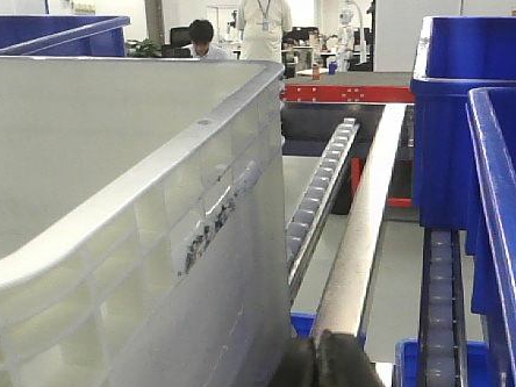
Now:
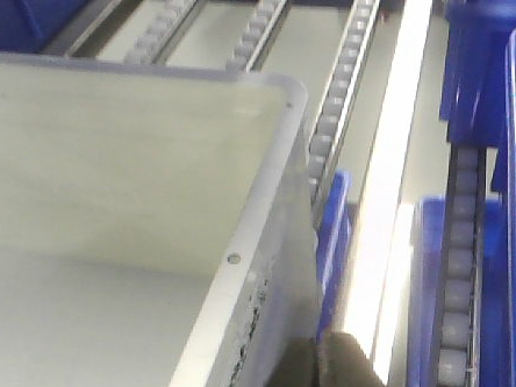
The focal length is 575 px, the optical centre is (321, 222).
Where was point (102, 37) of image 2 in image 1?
hidden
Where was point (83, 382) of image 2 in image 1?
out of view
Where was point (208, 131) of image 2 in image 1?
[189, 118]
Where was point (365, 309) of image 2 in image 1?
hidden
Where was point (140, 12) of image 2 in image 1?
hidden
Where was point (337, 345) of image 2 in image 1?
on the gripper
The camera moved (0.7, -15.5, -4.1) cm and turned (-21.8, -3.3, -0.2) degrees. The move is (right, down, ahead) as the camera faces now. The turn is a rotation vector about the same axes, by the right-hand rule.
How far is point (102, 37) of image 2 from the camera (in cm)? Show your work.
In image 1: hidden, so can't triangulate
Estimated depth ≈ 78.3 cm
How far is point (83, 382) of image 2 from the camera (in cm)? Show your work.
In image 1: out of view, so can't triangulate
Estimated depth ≈ 45.4 cm
